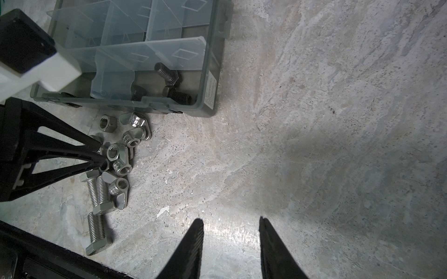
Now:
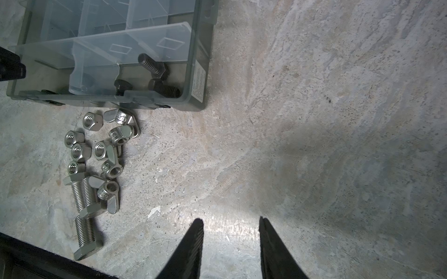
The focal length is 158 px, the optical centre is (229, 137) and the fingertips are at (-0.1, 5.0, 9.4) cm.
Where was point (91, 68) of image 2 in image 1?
[108, 74]
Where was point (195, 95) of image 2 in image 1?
[206, 102]
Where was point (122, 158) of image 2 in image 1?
[134, 159]
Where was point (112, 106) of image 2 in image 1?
[126, 110]
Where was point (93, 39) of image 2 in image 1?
[114, 48]
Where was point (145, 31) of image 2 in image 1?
[163, 43]
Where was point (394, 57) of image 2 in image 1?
[395, 73]
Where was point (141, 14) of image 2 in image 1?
[158, 25]
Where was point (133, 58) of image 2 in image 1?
[148, 65]
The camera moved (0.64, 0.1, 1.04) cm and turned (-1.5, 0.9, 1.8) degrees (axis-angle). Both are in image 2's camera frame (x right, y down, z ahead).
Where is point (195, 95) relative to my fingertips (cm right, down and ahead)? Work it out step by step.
Same point in image 1: (206, 102)
Lens distortion: small
Corrected for the turn = (206, 102) rotated by (1.5, -0.9, -1.8) degrees = (202, 98)
Parallax in x = 202 - 195 = 7 px, too small to triangulate
Depth by eye: about 16.0 cm
Right of the camera: about -3.5 cm
Down from the camera: about -4.0 cm
From the fingertips = (right, down, depth) - fingertips = (-3.5, -4.0, 16.0) - (-0.1, 5.0, 9.4) = (-3.4, -9.0, 6.6) cm
Between the fingers? no
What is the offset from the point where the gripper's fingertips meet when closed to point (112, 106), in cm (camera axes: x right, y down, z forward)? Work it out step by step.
Same point in image 1: (126, 110)
Lens distortion: small
Corrected for the turn = (126, 110) rotated by (1.5, -0.9, -1.8) degrees = (121, 109)
Parallax in x = 121 - 112 = 9 px, too small to triangulate
Depth by eye: about 22.1 cm
Right of the camera: about -16.4 cm
Down from the camera: about -4.1 cm
From the fingertips = (right, down, depth) - fingertips = (-16.4, -4.1, 22.1) - (-0.1, 5.0, 9.4) = (-16.3, -9.1, 12.7) cm
Between the fingers? no
